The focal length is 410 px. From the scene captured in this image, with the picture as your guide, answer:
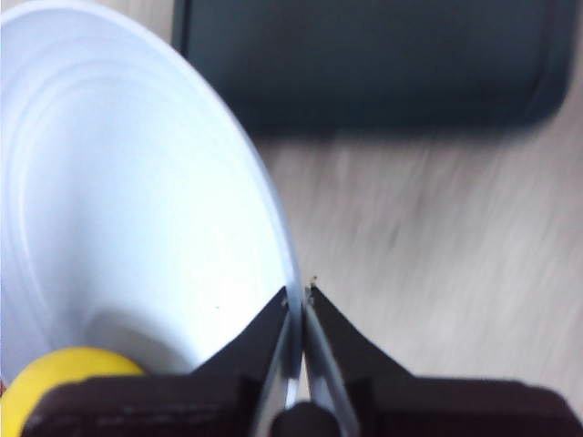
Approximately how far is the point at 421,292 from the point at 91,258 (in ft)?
0.583

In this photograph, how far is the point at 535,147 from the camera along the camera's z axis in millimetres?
212

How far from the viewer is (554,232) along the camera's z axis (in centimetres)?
20.9

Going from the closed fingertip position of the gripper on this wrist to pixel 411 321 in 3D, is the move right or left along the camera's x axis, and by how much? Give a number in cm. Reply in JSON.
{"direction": "right", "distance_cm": 6.6}

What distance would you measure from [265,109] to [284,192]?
0.195 feet

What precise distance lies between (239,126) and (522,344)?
192 millimetres

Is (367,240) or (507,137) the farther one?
(367,240)

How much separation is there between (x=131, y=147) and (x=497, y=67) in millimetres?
184

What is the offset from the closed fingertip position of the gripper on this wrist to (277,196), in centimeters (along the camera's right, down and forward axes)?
(-0.7, -3.5, -1.1)

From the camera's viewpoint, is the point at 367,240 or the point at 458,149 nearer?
the point at 458,149

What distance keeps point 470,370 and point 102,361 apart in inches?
7.46

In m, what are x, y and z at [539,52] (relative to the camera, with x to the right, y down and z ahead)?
(0.120, -0.082, 0.205)

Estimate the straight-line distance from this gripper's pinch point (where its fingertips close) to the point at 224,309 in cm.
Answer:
5.0

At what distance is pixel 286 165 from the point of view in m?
0.285

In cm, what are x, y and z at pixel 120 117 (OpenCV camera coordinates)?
(-7.0, -3.9, 16.3)

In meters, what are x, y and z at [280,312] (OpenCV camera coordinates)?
(-0.005, 0.025, 0.107)

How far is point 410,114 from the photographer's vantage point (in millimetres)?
237

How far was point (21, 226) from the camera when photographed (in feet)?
0.660

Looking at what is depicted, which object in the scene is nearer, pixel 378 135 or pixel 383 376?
pixel 383 376

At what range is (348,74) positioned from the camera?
257 mm

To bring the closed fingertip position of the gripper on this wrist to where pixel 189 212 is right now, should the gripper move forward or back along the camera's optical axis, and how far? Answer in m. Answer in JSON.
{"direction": "forward", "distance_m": 0.039}

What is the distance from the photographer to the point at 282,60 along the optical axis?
0.922 feet

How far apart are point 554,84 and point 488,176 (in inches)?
2.09

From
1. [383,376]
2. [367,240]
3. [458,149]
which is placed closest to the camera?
[383,376]

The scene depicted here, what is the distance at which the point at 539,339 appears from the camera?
21.2 cm

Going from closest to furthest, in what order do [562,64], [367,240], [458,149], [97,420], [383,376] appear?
[97,420]
[383,376]
[562,64]
[458,149]
[367,240]

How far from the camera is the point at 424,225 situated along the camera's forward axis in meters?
0.240
